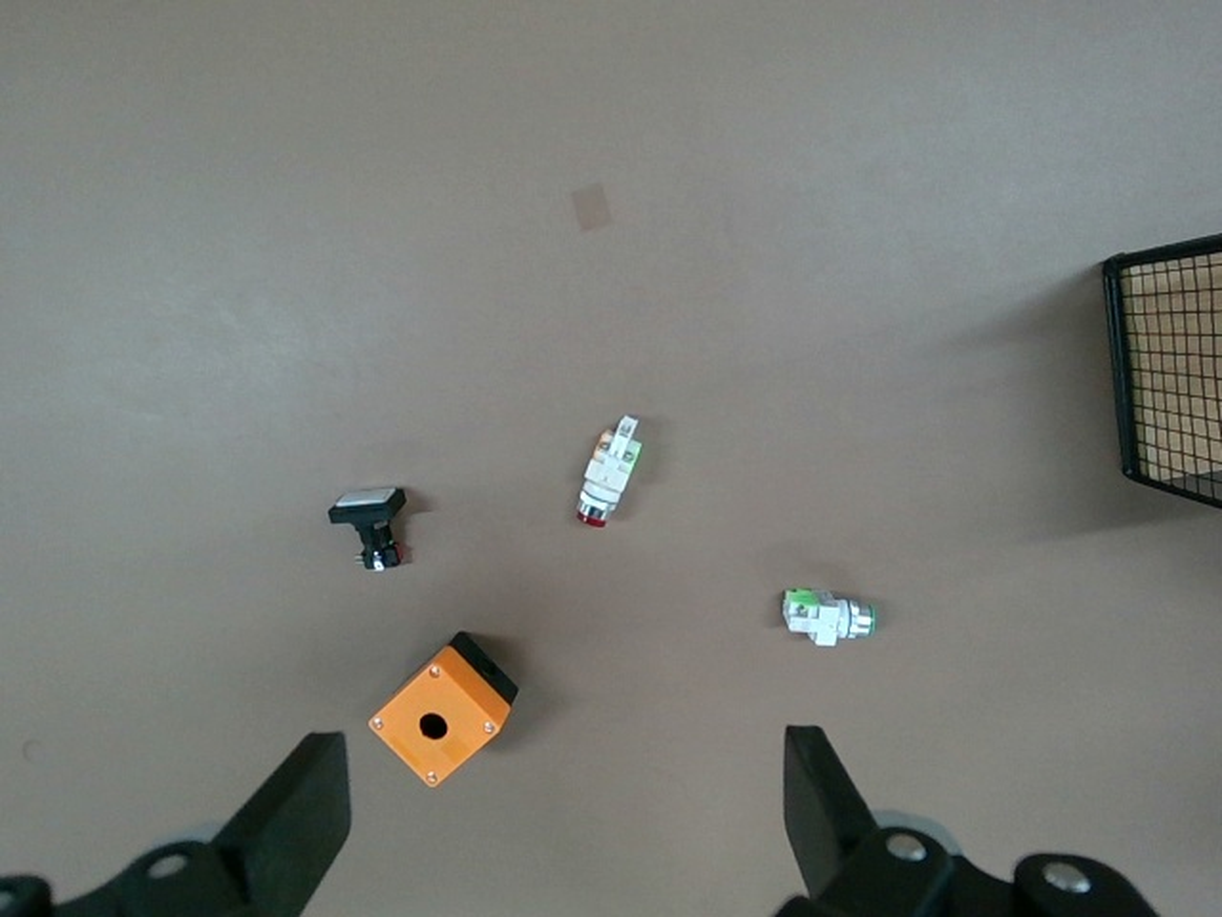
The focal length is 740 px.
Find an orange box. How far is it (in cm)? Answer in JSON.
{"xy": [451, 707], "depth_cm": 54.9}
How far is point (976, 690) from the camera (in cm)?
56.9
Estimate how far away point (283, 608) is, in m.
0.619
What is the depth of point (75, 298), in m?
0.587
